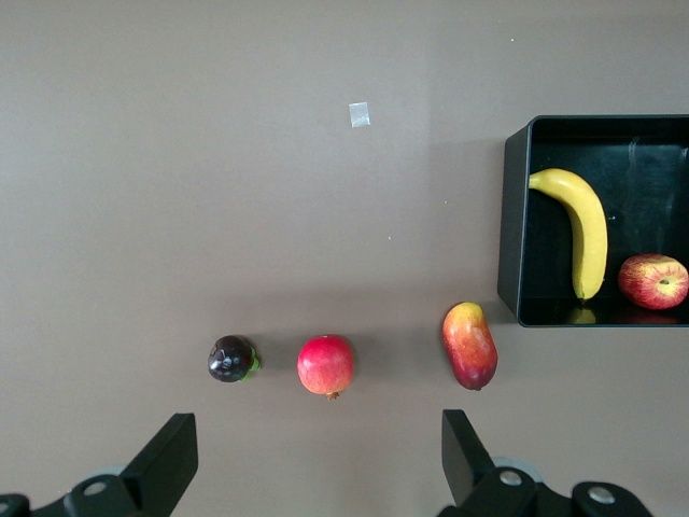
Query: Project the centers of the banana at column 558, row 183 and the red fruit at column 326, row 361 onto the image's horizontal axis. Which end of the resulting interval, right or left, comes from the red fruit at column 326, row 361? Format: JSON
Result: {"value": "left"}
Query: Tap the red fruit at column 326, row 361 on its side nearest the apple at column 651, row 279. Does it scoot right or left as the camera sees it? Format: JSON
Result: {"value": "left"}
